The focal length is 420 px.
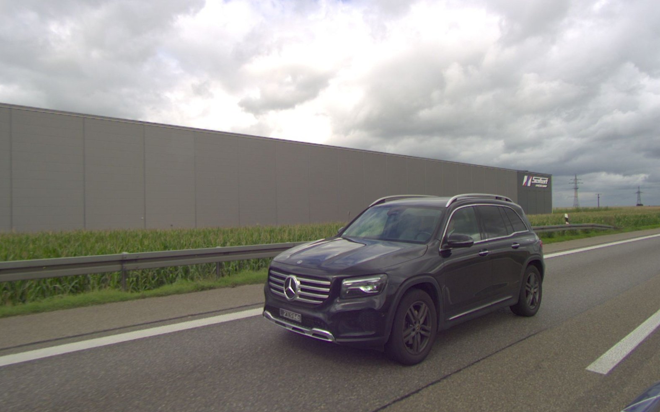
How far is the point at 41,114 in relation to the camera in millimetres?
45882

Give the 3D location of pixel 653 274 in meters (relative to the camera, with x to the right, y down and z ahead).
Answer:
(7.23, 1.49, 9.89)

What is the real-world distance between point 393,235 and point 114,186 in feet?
175

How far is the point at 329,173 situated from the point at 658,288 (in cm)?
7051

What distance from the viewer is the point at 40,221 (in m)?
45.6

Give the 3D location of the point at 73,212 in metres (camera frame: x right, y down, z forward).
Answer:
(-30.90, 0.71, 48.03)

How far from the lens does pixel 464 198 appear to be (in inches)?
212

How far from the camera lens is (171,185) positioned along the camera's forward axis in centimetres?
5660

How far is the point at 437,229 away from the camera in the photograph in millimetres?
6370

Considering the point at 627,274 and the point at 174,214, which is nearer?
the point at 627,274

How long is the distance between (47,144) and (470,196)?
2126 inches

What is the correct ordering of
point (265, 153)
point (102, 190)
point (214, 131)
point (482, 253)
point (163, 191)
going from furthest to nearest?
point (265, 153)
point (214, 131)
point (163, 191)
point (102, 190)
point (482, 253)

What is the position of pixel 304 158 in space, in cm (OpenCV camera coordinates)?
(-456, -816, 7385)

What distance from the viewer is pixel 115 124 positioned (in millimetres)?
51541

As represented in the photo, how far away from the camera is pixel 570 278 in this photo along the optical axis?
9221 millimetres

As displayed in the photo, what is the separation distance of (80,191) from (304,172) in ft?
119

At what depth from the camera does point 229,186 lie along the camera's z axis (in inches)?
2487

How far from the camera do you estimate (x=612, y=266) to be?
36.2ft

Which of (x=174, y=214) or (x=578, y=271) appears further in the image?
(x=174, y=214)

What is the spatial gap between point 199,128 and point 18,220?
25.3 m

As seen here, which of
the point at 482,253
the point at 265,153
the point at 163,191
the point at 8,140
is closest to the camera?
the point at 482,253

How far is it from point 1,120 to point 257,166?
3405 cm

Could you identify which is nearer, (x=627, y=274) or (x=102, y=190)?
(x=627, y=274)
